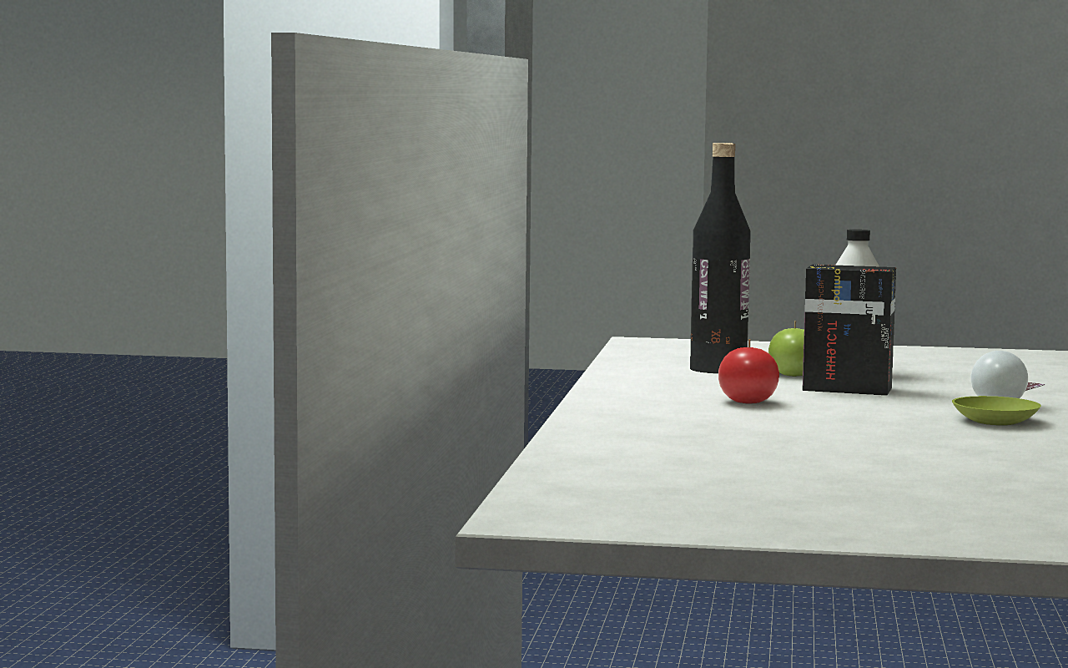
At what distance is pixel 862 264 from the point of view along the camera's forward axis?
2380 mm

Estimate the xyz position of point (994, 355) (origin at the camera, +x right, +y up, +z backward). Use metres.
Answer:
(0.547, -0.025, -2.177)

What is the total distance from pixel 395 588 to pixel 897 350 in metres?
1.02

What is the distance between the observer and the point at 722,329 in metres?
2.42

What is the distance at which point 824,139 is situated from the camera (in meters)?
6.52

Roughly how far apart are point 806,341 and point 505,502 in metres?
0.74

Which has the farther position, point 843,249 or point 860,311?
point 843,249

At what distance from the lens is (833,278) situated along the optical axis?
226.5 centimetres

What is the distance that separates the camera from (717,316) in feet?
7.92

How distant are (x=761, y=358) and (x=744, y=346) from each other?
0.882ft

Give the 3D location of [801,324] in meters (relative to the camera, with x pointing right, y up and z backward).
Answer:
(0.977, 0.035, -6.707)

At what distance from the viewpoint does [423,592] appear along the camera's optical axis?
2085mm

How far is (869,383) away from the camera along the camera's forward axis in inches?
89.31

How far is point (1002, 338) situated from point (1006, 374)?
12.000 ft

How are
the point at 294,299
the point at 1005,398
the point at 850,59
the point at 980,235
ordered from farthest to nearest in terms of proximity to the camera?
the point at 850,59 > the point at 980,235 > the point at 1005,398 > the point at 294,299

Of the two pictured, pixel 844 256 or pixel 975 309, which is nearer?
pixel 844 256

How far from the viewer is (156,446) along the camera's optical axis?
5317mm

